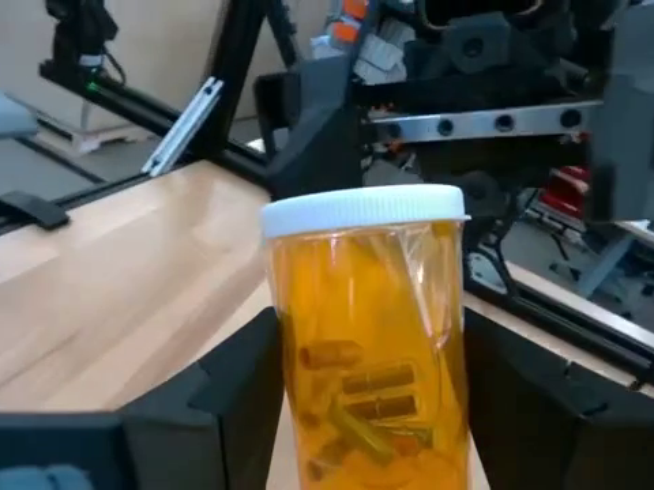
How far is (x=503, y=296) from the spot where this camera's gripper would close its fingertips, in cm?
50.8

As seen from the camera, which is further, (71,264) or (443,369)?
(71,264)

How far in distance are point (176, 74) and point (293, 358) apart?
2.833m

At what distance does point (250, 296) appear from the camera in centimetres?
39.5

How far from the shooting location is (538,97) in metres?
0.161

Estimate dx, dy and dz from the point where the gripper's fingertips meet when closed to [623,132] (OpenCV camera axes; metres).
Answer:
(0.080, -0.053, 0.024)

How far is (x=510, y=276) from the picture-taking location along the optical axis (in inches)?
23.25

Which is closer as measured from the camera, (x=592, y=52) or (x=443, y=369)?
(x=443, y=369)

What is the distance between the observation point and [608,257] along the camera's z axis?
2.421 m

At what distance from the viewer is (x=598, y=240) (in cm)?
285.9

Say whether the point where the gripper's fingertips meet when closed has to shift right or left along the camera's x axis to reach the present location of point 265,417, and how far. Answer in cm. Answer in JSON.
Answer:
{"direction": "left", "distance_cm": 2.1}

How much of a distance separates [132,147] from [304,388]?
264.3cm

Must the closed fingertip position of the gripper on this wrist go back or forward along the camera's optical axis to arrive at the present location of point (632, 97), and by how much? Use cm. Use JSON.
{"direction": "forward", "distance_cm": 2.1}

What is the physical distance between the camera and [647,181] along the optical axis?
5.26 inches

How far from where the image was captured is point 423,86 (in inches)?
6.92

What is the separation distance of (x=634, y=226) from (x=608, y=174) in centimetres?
229.7

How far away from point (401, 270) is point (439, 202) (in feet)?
0.055

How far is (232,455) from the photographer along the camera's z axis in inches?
2.47

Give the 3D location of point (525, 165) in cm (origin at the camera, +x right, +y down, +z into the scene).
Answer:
(7.7, -3.1, 17.1)

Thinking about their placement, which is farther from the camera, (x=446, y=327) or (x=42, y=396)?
(x=42, y=396)

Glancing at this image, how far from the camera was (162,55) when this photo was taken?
2.376 m

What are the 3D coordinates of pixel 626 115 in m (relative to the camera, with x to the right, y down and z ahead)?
(0.090, -0.039, 0.132)

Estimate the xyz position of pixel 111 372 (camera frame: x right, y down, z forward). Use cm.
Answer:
(-13.7, 8.1, 27.6)

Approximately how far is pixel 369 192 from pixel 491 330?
0.120 feet

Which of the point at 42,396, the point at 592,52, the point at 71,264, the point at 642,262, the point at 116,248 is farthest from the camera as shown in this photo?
the point at 642,262

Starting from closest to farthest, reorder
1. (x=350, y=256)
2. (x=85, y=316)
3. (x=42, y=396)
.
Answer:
(x=350, y=256) → (x=42, y=396) → (x=85, y=316)

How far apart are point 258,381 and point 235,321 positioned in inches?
11.61
